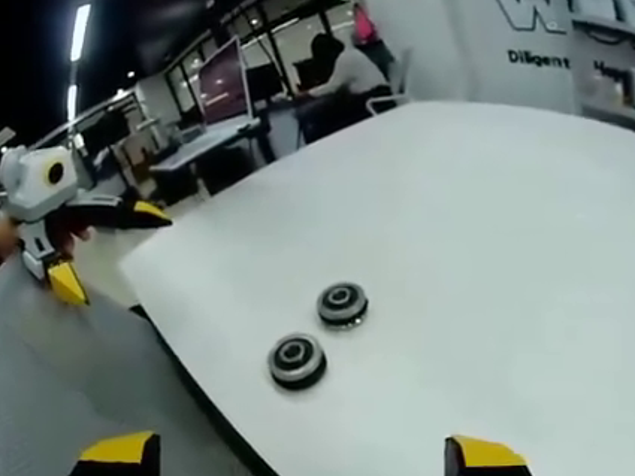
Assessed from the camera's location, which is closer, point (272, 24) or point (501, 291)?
point (501, 291)

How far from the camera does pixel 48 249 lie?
0.701 ft

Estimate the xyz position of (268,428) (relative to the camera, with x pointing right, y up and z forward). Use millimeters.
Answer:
(-33, -130, 185)

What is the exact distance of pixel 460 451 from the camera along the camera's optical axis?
0.08 meters

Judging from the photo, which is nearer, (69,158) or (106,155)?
(69,158)

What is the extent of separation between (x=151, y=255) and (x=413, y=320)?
457mm

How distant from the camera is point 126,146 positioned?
3531 mm

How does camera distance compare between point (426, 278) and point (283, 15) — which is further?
point (283, 15)

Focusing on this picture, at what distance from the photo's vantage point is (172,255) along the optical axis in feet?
1.55

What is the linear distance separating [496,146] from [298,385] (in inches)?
22.80

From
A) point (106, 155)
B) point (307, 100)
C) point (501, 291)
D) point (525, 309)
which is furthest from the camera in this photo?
point (106, 155)

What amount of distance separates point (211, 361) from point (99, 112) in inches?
233.25

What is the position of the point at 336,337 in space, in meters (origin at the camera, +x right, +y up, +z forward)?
(0.016, -0.080, 0.245)

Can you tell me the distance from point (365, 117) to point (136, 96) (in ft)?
14.53

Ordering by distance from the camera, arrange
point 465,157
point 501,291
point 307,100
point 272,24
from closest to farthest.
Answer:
point 501,291 → point 465,157 → point 307,100 → point 272,24

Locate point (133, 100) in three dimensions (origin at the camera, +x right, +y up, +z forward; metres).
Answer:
(-3.108, 2.527, 4.469)

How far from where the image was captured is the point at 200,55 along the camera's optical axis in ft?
14.44

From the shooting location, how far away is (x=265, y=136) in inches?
35.96

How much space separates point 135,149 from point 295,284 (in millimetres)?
4312

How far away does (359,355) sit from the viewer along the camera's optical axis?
0.22 m

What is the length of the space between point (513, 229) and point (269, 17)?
14.571ft

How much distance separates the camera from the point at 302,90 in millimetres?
2293

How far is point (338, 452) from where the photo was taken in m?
0.16
